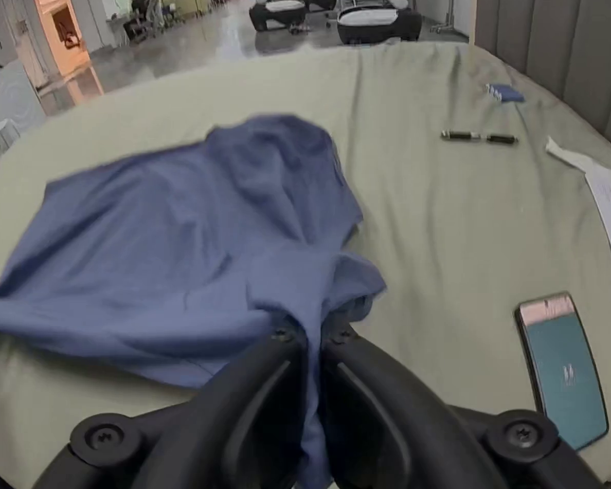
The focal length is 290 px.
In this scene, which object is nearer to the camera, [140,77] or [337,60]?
[337,60]

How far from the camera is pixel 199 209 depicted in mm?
379

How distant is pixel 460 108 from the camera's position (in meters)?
0.482

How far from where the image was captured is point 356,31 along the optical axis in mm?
1887

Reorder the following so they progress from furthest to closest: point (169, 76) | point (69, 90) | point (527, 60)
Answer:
point (69, 90)
point (169, 76)
point (527, 60)

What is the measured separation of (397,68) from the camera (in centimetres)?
64.4

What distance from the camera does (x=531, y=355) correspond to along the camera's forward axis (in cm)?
21.3

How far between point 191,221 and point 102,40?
7735 mm

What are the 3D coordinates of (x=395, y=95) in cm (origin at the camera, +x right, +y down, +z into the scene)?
(18.9, -30.5, 53.7)

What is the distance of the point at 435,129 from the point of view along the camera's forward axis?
1.459ft

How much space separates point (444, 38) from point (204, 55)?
2.721 metres

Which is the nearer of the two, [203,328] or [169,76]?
[203,328]

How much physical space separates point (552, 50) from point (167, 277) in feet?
3.007

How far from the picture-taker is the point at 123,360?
200 mm

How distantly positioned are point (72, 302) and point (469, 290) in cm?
45.1

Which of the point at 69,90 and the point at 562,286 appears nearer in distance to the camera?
the point at 562,286

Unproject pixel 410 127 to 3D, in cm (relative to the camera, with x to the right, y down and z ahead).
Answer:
(18.3, -19.9, 45.7)

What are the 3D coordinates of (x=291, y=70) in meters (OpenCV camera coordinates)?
(-0.040, -0.476, 0.707)

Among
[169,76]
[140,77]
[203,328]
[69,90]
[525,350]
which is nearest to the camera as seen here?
[203,328]

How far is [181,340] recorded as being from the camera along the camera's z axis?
0.194 metres

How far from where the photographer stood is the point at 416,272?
29.5cm

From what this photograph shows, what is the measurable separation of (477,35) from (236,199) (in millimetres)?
1017

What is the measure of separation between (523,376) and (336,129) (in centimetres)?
44.8
